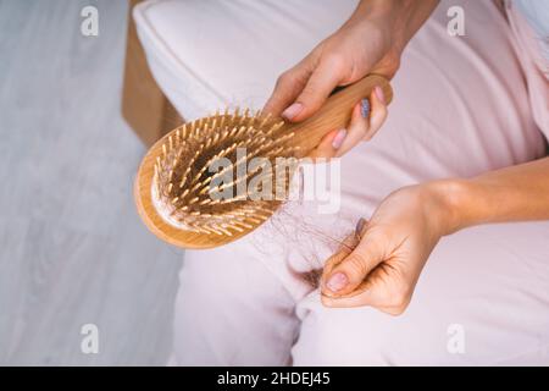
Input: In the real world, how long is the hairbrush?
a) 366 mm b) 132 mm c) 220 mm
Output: c
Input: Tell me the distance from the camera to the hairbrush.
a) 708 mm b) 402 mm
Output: a
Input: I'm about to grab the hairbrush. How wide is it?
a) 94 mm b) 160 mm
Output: a
